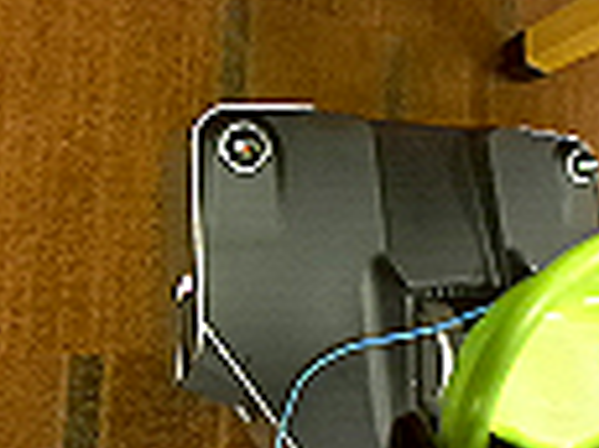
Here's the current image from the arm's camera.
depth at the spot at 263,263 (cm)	50.3
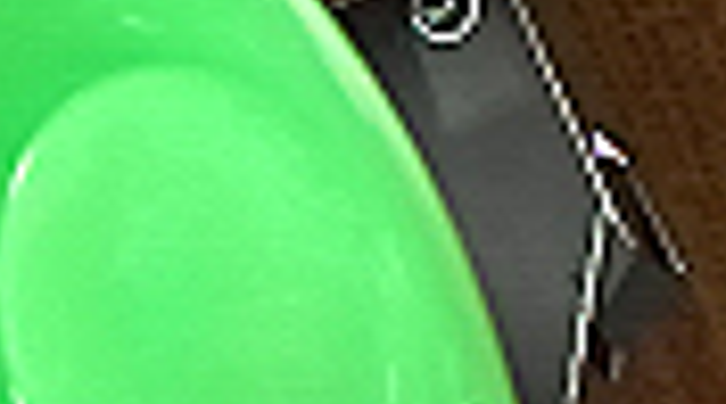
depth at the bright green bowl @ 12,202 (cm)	18.0
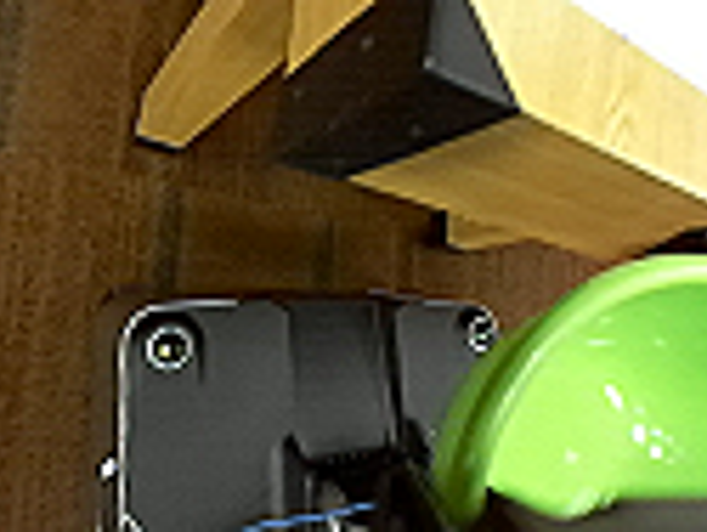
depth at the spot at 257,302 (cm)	70.4
